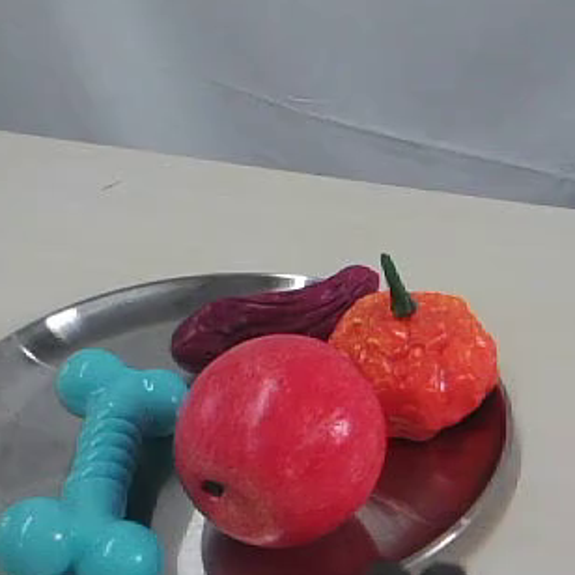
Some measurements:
1. Taking horizontal pixel position as a number rising toward the right, does the bone score higher than the red apple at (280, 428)?
[A] yes [B] no
[B]
2. Looking from the camera, where would a wedge on the bone stop it from drifting sideways into the red apple, right or left?
[A] right [B] left
[A]
